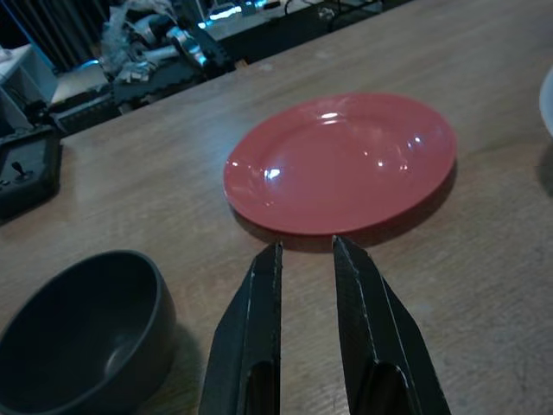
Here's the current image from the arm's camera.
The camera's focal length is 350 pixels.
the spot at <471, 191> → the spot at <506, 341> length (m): 0.12
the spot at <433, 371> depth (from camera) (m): 0.07
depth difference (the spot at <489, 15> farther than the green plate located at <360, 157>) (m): no green plate visible
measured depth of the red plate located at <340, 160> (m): 0.35
